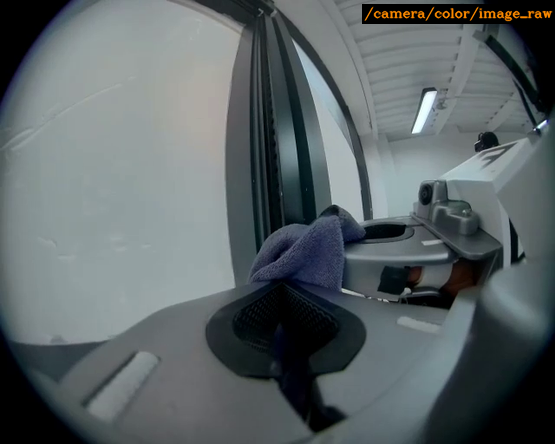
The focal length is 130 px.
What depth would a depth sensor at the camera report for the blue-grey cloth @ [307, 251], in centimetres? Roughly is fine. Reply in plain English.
From where the picture was taken, the blue-grey cloth @ [307, 251] is about 10 cm away.
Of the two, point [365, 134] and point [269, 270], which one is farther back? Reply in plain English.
In this photo, of point [365, 134] and point [269, 270], the more distant one is point [365, 134].
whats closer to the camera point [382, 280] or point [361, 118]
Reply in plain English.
Comparing point [382, 280] and point [361, 118], the smaller distance from the camera belongs to point [382, 280].
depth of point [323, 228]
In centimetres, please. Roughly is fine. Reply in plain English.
The distance from the camera to point [323, 228] is 9 cm.
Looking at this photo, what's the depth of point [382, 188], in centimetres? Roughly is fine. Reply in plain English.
The scene depth at point [382, 188] is 207 cm.
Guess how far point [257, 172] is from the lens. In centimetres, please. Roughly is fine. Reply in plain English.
In camera coordinates, point [257, 172] has a depth of 12 cm.
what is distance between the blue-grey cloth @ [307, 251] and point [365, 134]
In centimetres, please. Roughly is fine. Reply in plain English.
The real-world distance between the blue-grey cloth @ [307, 251] and point [365, 134] is approximately 300 cm.
